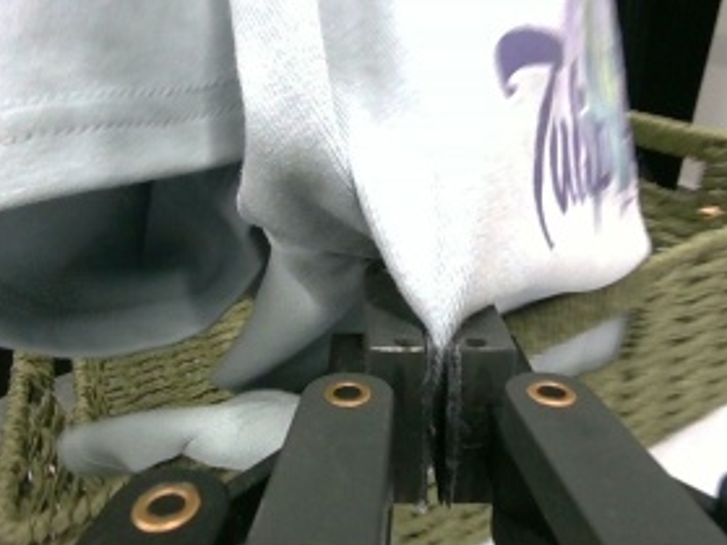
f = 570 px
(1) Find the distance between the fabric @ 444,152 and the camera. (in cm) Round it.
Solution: 10cm from the camera.
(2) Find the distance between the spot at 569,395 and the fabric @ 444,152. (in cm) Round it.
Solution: Estimated: 5cm.
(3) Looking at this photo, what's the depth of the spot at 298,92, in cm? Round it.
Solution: That's 9cm.
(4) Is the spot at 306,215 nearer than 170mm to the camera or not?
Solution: Yes.
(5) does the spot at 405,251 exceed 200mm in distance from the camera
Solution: No.
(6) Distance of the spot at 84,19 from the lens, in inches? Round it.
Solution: Around 4in.
